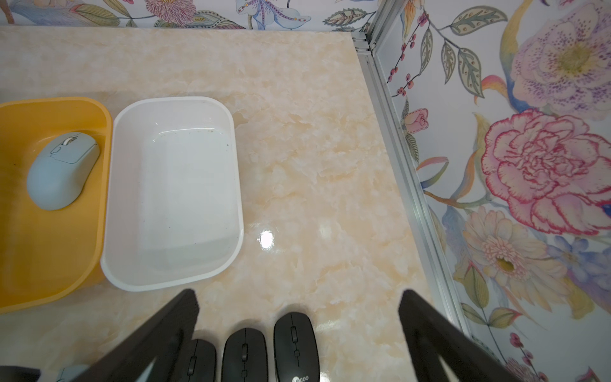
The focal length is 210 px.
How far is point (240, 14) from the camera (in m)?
0.471
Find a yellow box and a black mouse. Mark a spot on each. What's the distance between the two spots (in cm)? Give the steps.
Yellow box: at (52, 243), depth ≈ 29.5 cm
Black mouse: at (296, 350), depth ≈ 27.8 cm
Gap across the image ≈ 36.1 cm
Depth gap = 29.5 − 27.8 = 1.7 cm
Straight-line distance = √(gap across the image² + depth gap²) = √(36.1² + 1.7²) = 36.1 cm
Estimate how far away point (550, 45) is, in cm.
25.7
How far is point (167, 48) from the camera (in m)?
0.427
